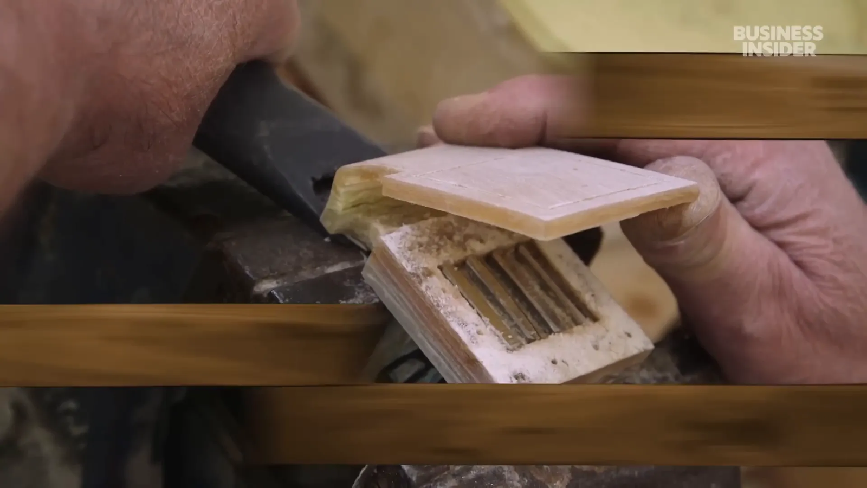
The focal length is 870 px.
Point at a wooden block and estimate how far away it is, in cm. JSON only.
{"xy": [493, 265], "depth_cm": 22.9}
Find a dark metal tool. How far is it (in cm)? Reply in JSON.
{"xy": [280, 140], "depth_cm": 25.8}
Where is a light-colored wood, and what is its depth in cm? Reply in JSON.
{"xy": [525, 187], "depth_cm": 20.9}
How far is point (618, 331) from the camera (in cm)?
23.0
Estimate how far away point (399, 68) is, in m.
0.254
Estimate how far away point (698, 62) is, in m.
0.213
